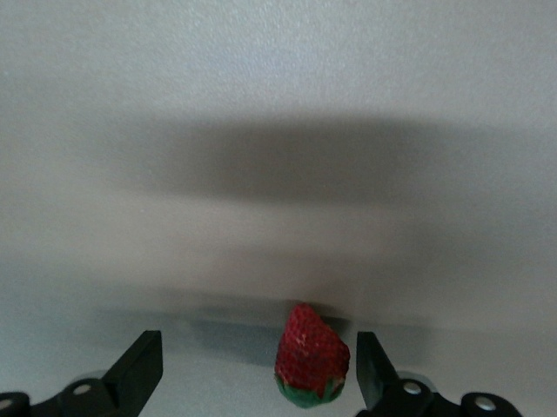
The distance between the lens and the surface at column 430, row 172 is 125 millimeters.
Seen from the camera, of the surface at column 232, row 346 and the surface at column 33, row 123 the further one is the surface at column 232, row 346.
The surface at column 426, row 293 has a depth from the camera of 141 millimeters.
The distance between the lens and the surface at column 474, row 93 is 115 millimeters.
